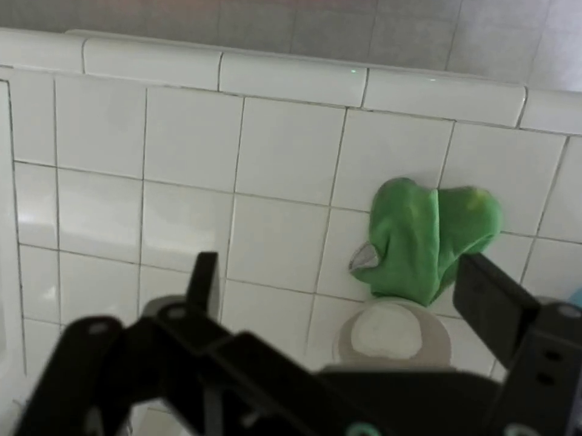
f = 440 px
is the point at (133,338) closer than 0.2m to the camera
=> Yep.
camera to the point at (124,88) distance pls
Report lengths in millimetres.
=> Around 491mm.
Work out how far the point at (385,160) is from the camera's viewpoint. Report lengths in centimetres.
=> I'd say 49cm.
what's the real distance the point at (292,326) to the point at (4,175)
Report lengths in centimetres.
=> approx 41cm
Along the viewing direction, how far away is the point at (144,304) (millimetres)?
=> I'd estimate 570mm.
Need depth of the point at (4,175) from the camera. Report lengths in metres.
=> About 0.53m from the camera.
